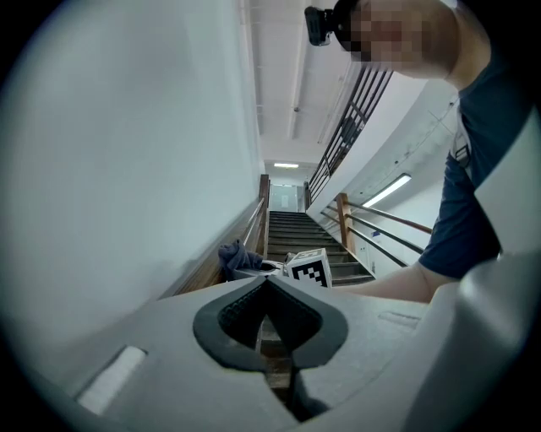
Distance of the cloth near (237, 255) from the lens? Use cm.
In camera coordinates, the cloth near (237, 255) has a depth of 23.0 cm.
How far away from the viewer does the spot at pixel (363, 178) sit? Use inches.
The spot at pixel (363, 178) appears at a camera distance of 62.8 in.
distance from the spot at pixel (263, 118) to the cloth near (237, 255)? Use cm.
Measured in 3D, the distance from the spot at pixel (263, 118) to the cloth near (237, 255) is 530.8 cm.
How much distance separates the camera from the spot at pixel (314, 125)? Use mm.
Looking through the camera, the spot at pixel (314, 125) is about 4083 mm away.
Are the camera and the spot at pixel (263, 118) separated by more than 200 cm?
Yes
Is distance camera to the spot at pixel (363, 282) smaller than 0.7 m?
No
